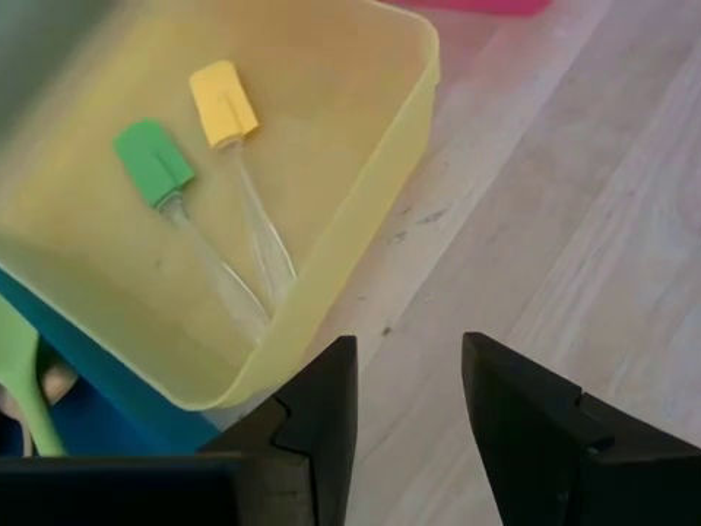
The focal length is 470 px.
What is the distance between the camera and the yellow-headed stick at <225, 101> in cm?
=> approx. 28.5 cm
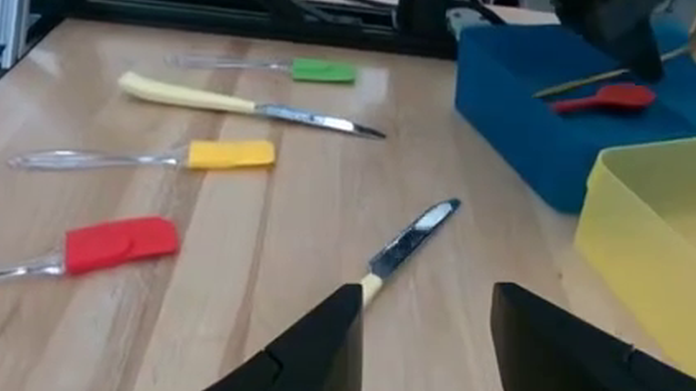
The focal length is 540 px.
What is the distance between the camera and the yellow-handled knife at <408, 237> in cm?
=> approx. 34.3 cm
